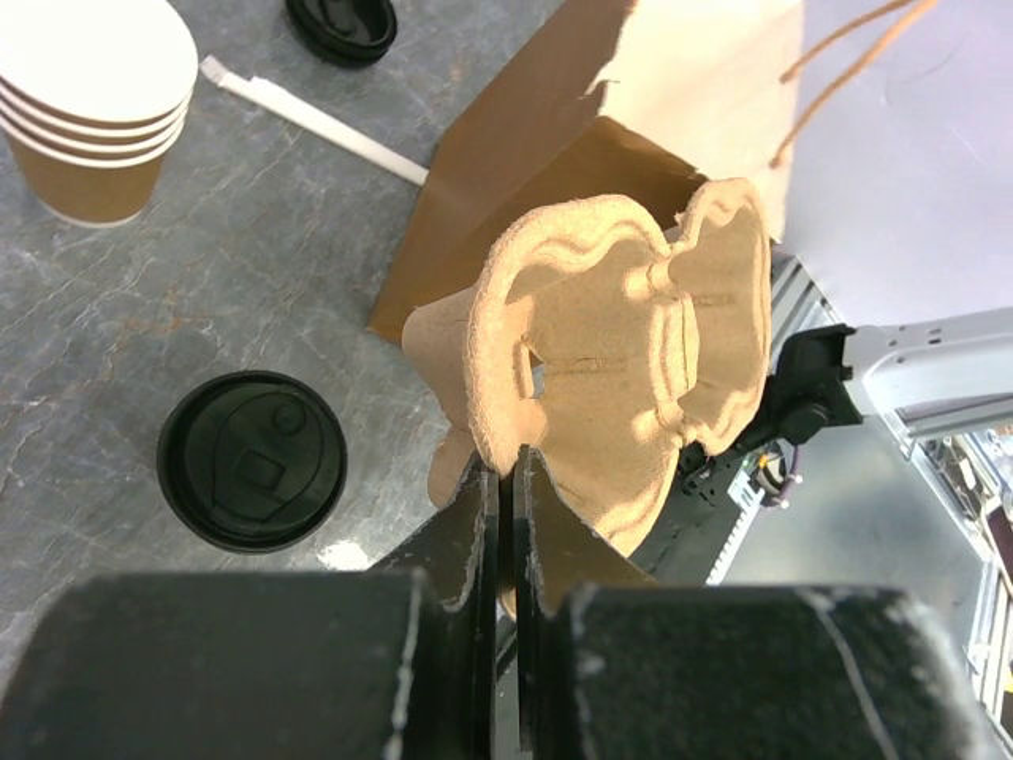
[request] Before I do anything, I need to know how wide the black lid located at (x=250, y=447) is.
[reply] 8.4 centimetres
[request] Quick one: depth of the black lid located at (x=250, y=447)?
[reply] 28.9 centimetres
